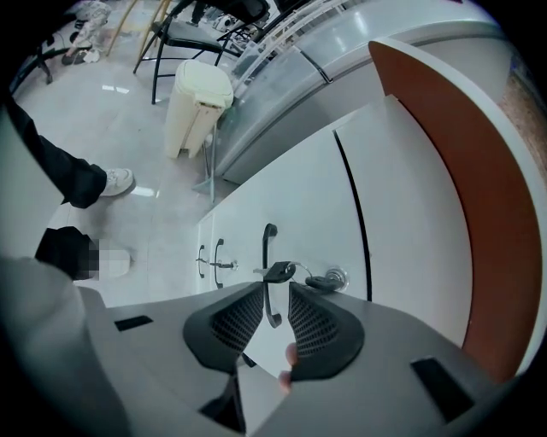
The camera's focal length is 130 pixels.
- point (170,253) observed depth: 0.497 m.
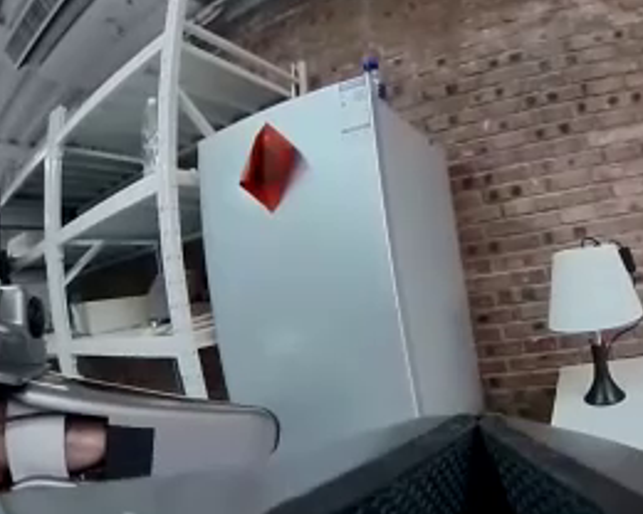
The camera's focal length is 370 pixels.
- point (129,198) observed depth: 1.110 m.
